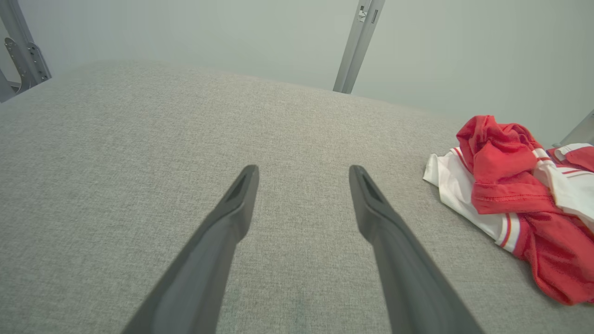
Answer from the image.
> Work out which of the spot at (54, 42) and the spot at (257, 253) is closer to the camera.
spot at (257, 253)
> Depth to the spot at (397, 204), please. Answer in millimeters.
232
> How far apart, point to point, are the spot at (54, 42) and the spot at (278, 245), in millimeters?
905
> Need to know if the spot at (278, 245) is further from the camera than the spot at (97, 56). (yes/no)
No
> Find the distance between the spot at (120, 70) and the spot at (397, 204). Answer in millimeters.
413
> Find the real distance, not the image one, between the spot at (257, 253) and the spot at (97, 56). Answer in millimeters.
824
